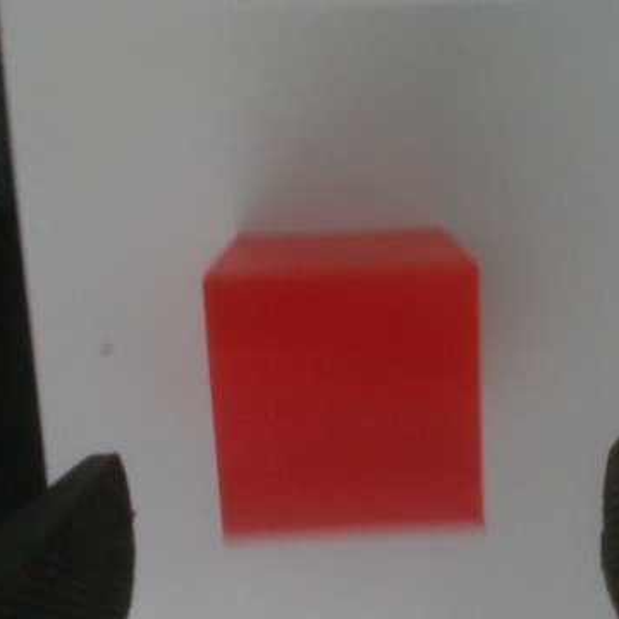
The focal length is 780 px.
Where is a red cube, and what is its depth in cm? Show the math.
Location: (344, 382)
Edges: (209, 389), (479, 376)
Span in pixels = sqrt((479 - 209)**2 + (389 - 376)**2) = 270 px
Physical span ~ 4.9 cm
Distance = focal length * physical span / span in pixels = 780 * 4.9 / 270 = 14.2 cm
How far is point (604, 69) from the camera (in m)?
0.18
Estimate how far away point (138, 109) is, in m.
0.18
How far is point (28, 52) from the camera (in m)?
0.18
